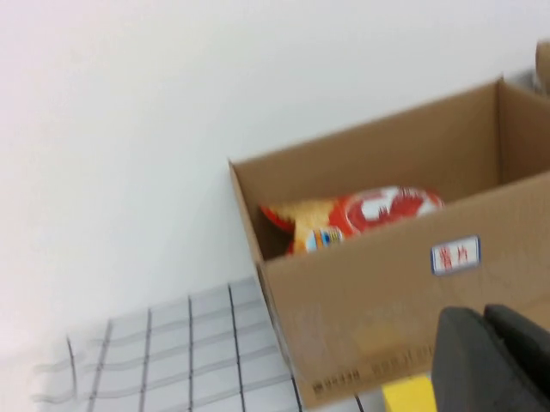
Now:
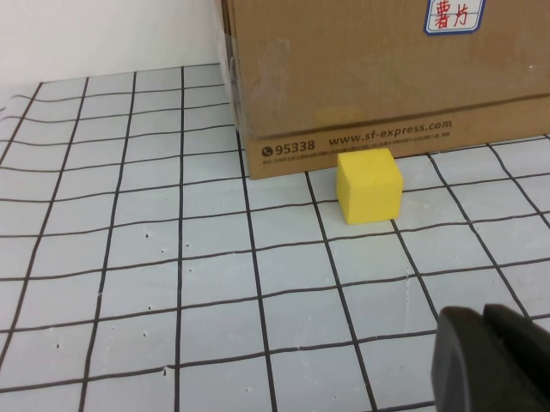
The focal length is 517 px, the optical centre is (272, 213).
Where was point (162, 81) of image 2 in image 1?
[214, 303]
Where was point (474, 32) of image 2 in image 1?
[477, 265]
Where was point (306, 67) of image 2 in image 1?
[338, 320]
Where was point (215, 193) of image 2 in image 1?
out of view
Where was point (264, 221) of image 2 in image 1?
out of view
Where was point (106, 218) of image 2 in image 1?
out of view
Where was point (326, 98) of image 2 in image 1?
[361, 337]
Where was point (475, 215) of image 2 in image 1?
out of view
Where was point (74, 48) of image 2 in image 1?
[136, 287]
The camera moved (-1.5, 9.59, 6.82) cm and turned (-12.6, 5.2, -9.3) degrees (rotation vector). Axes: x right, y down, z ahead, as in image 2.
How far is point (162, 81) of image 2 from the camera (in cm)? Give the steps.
In image 1: (214, 303)
Lens distortion: small
Corrected for the turn = (214, 303) rotated by (12.6, -5.2, 9.3) degrees = (162, 175)
Shift in y = 175 - 81 = 94 px
Pixels from centre = 175 - 213 = -38 px
Depth = (focal length · move down - pixels from centre · move ahead) / shift = (517 · 9.59 - (-38) · 6.82) / 94 = (4958.03 - (-259.16)) / 94 = 5217.19 / 94 = 55.5 cm
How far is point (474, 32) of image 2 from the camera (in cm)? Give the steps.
In image 1: (477, 265)
Lens distortion: small
Corrected for the turn = (477, 265) rotated by (12.6, -5.2, 9.3) degrees = (422, 179)
Shift in y = 179 - 32 = 147 px
Pixels from centre = 179 - 213 = -34 px
Depth = (focal length · move down - pixels from centre · move ahead) / shift = (517 · 9.59 - (-34) · 6.82) / 147 = (4958.03 - (-231.88)) / 147 = 5189.91 / 147 = 35.3 cm
